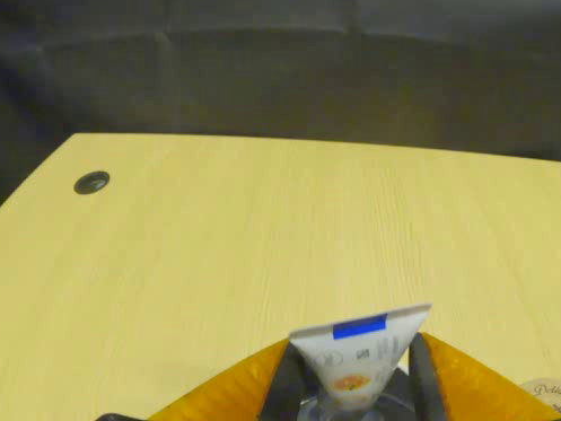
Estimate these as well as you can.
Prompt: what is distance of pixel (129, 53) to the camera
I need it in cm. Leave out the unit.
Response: 60.2

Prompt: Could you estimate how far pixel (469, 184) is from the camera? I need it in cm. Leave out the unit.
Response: 51.4

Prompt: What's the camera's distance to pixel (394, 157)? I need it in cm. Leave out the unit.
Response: 58.5

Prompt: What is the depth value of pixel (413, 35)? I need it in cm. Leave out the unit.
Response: 50.3

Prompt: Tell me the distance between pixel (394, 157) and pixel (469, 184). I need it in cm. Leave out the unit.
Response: 13.9

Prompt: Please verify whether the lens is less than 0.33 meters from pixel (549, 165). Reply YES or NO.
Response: NO

